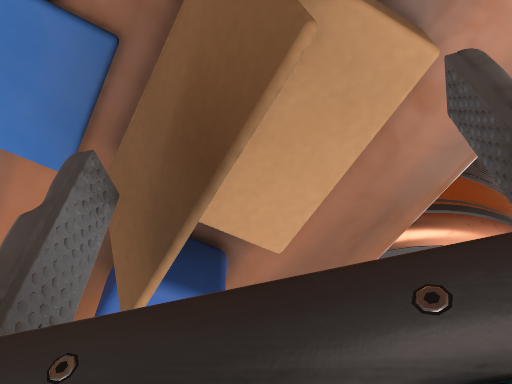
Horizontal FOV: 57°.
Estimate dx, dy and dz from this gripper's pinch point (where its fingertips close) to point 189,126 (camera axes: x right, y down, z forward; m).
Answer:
(-0.025, -0.002, 0.004)

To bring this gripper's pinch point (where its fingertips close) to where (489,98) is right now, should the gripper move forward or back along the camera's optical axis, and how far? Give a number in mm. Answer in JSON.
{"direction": "back", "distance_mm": 39}

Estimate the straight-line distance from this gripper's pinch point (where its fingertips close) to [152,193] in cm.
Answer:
5.1

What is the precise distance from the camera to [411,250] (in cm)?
72.0

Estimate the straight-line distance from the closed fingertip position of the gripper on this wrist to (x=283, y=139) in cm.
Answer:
6.4

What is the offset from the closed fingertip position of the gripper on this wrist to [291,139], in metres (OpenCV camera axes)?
(0.013, -0.004, 0.063)

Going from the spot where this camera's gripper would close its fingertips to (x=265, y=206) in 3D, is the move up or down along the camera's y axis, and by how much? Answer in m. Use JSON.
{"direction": "down", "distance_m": 0.026}

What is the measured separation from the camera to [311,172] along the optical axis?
225 mm

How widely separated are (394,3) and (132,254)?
153 mm

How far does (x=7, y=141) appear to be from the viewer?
0.240 metres

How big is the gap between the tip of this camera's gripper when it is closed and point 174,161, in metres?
0.034

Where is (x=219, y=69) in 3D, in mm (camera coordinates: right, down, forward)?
(-11, -37, 144)

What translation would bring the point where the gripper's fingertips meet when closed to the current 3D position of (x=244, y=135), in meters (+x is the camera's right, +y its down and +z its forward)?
(-0.006, 0.004, -0.023)

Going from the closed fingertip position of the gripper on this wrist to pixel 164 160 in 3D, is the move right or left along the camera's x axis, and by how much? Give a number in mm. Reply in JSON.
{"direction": "left", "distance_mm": 36}

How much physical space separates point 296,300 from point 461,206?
730 mm

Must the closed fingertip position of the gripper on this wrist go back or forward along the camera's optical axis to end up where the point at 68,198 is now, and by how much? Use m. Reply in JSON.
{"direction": "back", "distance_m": 0.018}

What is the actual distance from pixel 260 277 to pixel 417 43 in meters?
0.176

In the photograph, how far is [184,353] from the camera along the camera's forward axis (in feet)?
0.204

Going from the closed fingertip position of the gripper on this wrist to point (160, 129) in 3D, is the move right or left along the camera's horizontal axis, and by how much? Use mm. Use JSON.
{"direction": "left", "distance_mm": 39}

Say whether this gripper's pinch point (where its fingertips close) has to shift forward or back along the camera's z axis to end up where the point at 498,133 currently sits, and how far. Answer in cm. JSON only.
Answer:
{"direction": "back", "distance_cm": 4.4}
